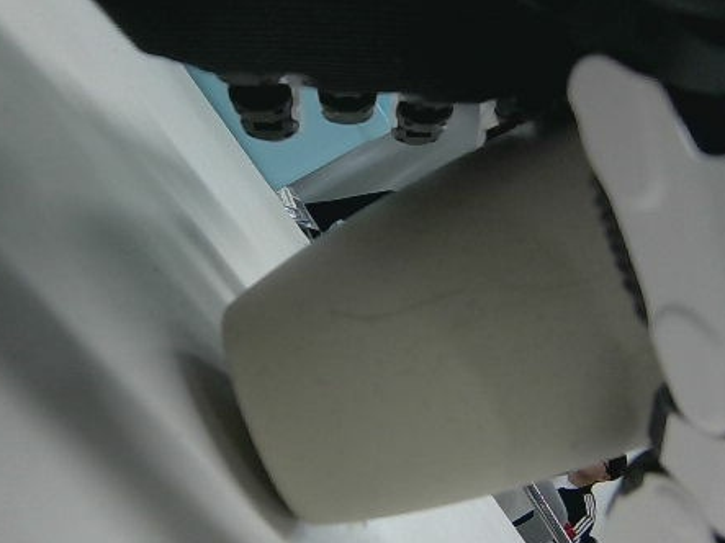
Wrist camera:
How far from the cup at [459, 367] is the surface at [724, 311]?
around 4.9 cm
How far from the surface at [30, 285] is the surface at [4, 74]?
around 6.9 cm
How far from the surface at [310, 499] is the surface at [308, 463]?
around 1.1 cm
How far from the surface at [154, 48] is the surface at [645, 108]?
around 5.4 cm
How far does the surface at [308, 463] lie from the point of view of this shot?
around 13.9 cm
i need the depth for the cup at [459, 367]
around 12.1 cm
